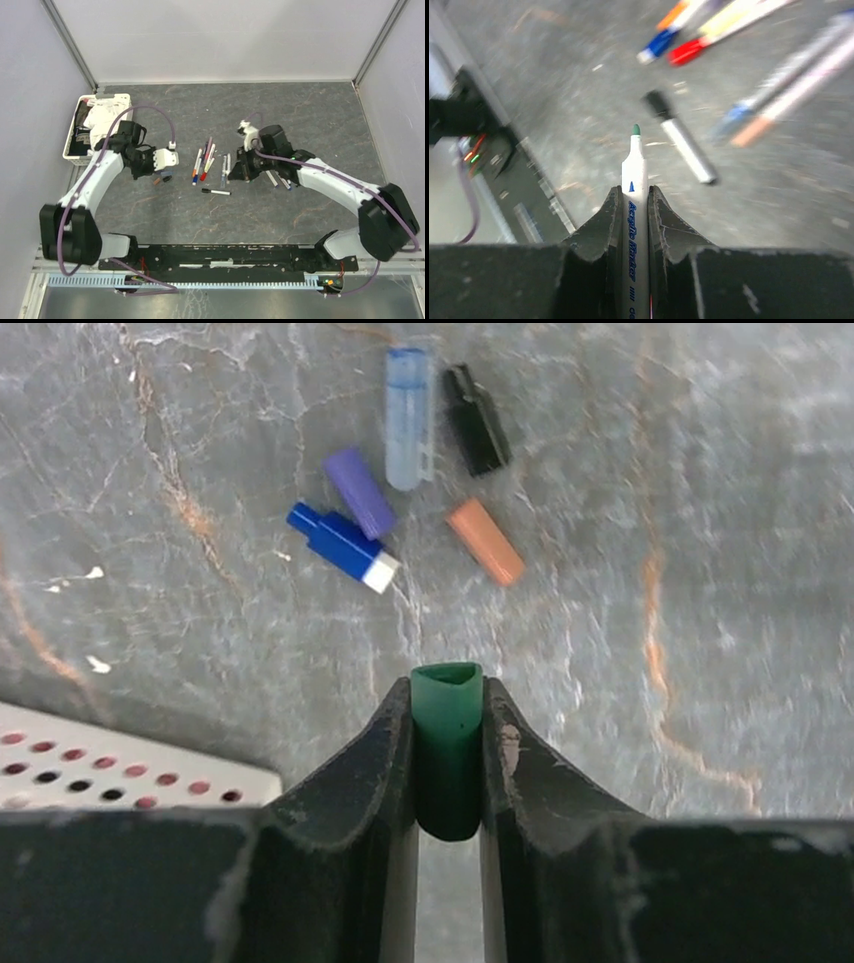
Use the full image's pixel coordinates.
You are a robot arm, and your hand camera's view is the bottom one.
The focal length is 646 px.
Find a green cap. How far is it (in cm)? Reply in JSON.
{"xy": [449, 752], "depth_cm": 12.1}
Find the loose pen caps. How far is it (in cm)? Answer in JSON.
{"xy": [411, 476], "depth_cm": 20.9}
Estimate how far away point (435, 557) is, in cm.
22.9
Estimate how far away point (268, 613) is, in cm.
25.4
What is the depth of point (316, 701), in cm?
27.0
